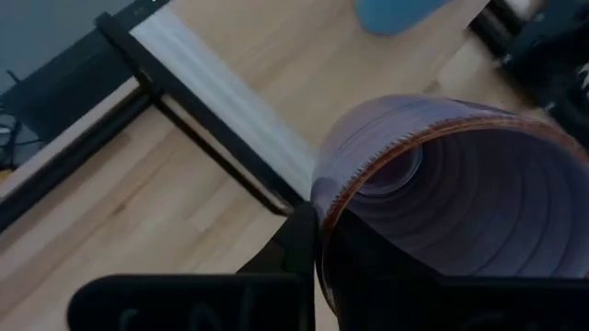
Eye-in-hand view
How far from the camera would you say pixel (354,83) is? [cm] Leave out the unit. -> 26.8
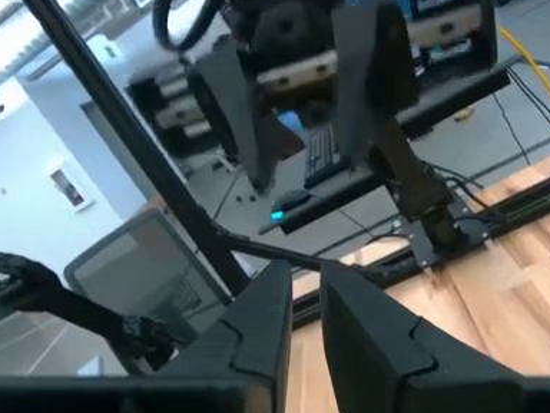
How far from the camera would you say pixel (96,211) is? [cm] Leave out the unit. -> 537.7
